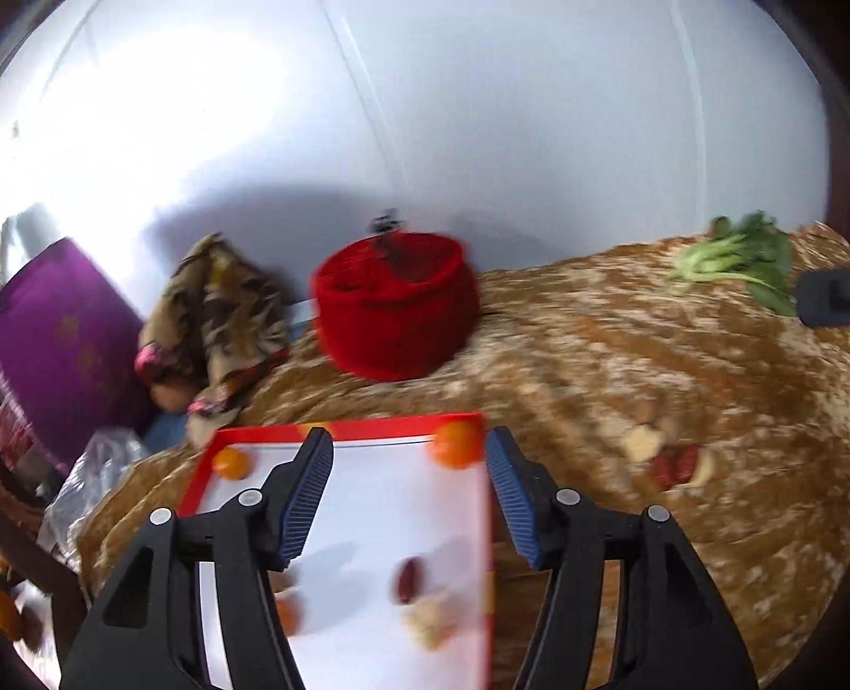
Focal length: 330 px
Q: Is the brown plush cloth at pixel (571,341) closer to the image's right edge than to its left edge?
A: yes
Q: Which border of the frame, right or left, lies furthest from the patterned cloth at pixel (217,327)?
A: right
